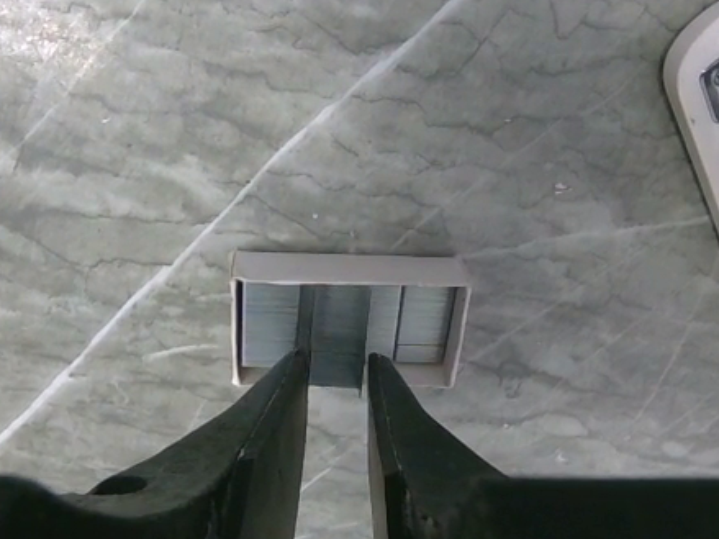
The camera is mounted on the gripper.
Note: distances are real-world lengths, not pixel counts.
Quick check: how far is the spot at pixel (479, 520) from the spot at pixel (352, 280)? No need to be exact.

4 inches

Calculate the distance from the spot at pixel (659, 176) to the spot at pixel (382, 328). No need to be exact.

3 inches

Depth to the spot at pixel (87, 466), please. No need to be exact.

7 inches

How much distance lies between the spot at pixel (130, 351) and the spot at pixel (709, 33), point to point? No need to be exact.

6 inches

